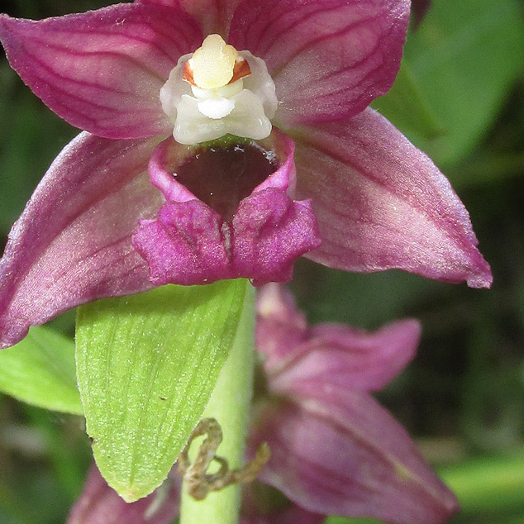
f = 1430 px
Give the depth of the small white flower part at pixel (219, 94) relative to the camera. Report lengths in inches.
2.1 inches
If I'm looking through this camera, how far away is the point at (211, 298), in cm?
5.4 centimeters
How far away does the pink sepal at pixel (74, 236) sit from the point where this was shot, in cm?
5.3 centimeters
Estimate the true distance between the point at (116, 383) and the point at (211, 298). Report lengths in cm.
0.5 centimeters
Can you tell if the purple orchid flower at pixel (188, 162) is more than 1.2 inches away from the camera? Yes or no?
yes
